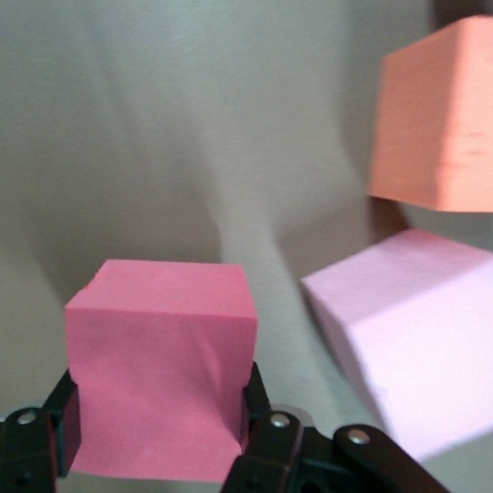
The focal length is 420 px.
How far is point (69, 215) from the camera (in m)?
0.200
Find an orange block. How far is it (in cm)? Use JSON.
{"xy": [460, 111], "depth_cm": 13.7}
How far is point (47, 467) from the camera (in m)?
0.088
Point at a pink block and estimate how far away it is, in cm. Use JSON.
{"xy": [428, 340], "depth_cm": 15.1}
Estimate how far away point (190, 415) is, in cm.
13.8
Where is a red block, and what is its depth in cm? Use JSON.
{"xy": [161, 351], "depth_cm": 13.3}
